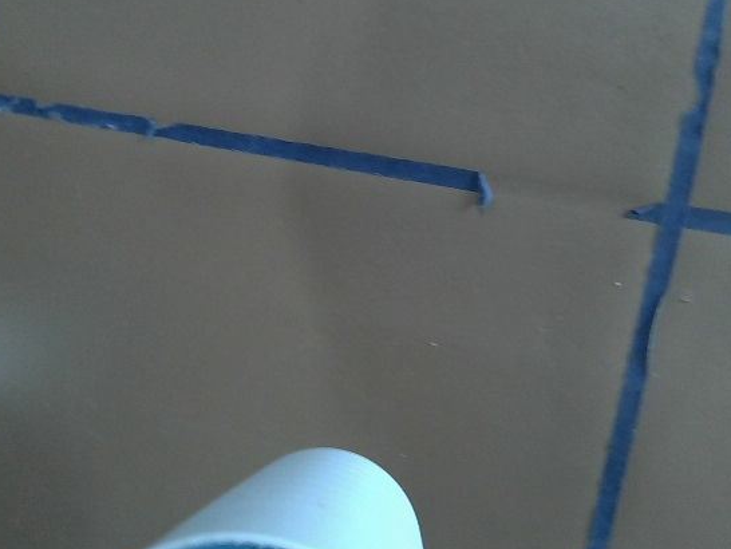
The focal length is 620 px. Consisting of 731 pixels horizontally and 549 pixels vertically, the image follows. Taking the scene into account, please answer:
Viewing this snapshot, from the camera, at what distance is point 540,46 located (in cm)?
29.8

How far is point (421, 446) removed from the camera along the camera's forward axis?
1.074ft

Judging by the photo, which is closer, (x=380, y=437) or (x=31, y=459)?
(x=380, y=437)

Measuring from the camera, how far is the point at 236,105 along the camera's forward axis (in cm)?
34.0

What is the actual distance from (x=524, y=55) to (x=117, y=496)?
34.4 centimetres

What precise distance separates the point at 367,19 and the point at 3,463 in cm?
35.6

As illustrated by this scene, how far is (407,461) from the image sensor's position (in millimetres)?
330

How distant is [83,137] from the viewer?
0.37m

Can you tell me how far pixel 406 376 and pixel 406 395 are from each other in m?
0.01

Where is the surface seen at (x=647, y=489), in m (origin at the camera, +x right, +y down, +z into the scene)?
(0.138, 0.105, 0.299)

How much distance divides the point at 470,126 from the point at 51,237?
258 mm

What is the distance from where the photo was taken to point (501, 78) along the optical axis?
0.30m

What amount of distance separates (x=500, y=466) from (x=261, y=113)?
0.23 m

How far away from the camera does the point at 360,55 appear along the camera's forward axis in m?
0.32

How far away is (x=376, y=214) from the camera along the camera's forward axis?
32.4cm

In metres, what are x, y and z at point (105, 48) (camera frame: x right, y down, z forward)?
(-0.150, -0.130, 0.359)

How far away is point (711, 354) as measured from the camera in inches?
11.33

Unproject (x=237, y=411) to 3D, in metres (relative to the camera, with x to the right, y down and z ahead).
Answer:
(-0.073, 0.079, 0.355)

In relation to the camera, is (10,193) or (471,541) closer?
(471,541)

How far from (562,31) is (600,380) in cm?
16.9

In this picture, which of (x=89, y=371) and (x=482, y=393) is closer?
(x=482, y=393)

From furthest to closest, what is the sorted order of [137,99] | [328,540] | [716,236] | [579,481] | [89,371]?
[89,371]
[137,99]
[579,481]
[716,236]
[328,540]

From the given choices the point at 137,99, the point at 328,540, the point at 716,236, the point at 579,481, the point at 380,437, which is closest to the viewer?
the point at 328,540
